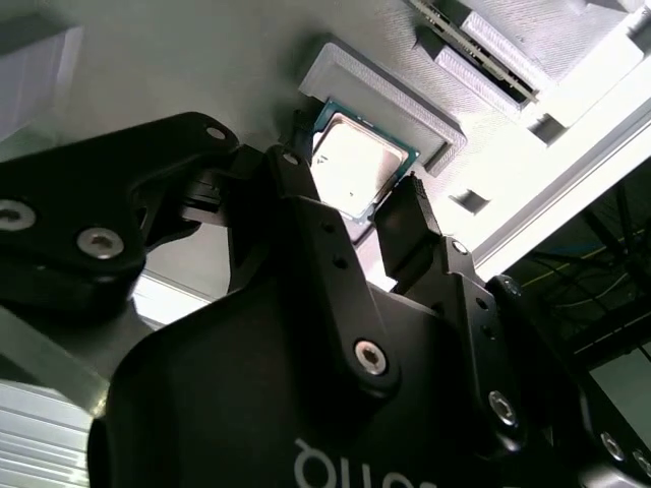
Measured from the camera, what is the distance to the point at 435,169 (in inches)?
5.70

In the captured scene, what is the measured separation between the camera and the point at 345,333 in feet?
0.230

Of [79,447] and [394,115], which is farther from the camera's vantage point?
[79,447]

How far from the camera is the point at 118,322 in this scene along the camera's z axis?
6.8 centimetres

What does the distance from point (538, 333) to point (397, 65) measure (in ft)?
0.306

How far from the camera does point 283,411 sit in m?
0.063

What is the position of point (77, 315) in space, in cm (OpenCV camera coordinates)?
(-4.0, 1.2, 6.5)

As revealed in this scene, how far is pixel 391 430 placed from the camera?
6.8cm

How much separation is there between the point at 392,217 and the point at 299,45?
6.7 centimetres

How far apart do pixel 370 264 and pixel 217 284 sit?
76mm

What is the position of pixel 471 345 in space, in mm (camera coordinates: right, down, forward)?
(32, 22, 86)

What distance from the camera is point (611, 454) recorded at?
3.20 inches

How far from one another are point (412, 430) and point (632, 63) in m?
0.148

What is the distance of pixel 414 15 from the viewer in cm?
12.4

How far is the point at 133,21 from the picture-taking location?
127 mm

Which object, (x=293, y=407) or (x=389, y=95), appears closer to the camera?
(x=293, y=407)

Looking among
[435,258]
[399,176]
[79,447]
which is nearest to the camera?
[435,258]

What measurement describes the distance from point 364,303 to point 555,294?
1.478m

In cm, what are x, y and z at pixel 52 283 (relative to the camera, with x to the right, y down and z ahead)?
(-4.1, 0.6, 6.1)

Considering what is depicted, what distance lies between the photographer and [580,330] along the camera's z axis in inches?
56.57

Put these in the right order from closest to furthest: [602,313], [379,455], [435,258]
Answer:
[379,455], [435,258], [602,313]

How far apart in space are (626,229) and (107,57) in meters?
0.977
